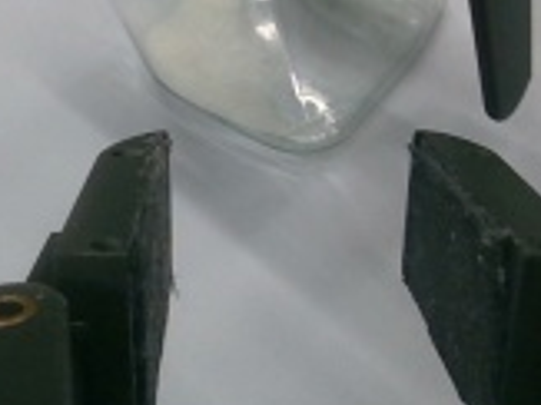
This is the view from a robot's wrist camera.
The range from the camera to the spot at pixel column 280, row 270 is 18 cm.
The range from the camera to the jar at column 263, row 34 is 21 cm.
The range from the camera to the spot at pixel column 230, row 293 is 18 cm.
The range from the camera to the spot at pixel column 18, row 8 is 25 cm.
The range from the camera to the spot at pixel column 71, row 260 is 7 cm.
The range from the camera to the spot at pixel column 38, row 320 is 7 cm.
